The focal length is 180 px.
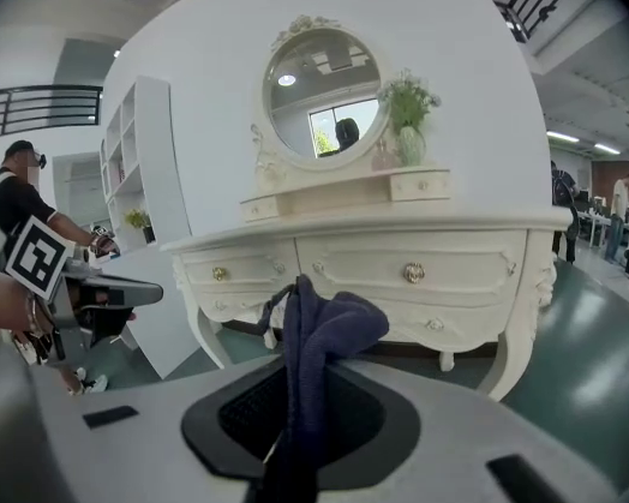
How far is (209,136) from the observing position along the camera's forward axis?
0.809 m

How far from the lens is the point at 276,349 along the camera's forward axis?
98.3 centimetres

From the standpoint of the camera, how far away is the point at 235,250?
0.384 meters

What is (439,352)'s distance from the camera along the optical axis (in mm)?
702

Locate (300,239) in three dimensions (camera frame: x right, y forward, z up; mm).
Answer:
(-25, 333, 23)

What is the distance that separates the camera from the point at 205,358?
0.919m

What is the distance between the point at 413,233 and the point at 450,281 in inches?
3.68

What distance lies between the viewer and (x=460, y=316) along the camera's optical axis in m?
0.239

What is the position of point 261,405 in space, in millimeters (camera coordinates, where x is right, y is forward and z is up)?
(-24, 64, -70)

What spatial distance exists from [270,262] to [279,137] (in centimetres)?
58.3

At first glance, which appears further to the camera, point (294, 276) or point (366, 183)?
point (366, 183)

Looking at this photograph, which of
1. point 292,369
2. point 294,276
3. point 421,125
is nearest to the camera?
point 292,369

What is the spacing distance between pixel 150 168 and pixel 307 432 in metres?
1.356

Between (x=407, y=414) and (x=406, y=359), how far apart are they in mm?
974

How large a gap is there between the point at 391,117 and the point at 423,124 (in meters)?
0.110

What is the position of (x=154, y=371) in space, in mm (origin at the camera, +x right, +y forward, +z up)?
(-1028, 766, -759)

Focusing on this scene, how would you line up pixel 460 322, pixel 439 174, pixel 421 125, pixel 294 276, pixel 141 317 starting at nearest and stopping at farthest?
1. pixel 460 322
2. pixel 294 276
3. pixel 439 174
4. pixel 421 125
5. pixel 141 317

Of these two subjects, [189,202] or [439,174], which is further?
[189,202]

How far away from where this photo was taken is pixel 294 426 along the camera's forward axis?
7.8 cm

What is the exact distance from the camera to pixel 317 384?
8.0 centimetres

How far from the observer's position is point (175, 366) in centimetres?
81.4

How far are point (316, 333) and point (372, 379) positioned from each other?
0.038m

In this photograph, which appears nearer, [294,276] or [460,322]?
[460,322]
